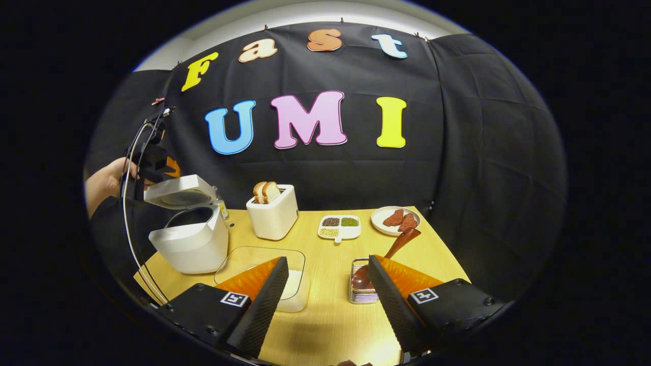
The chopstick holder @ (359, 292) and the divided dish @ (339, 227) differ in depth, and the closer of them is the chopstick holder.
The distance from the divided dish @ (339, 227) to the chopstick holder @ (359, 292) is 0.35 m.
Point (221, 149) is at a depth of 0.74 m.
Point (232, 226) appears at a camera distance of 0.64 m.
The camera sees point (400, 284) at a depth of 0.08 m.
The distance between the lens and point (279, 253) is 0.37 m.
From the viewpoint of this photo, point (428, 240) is 0.47 m away.
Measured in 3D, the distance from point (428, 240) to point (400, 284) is 0.51 m.
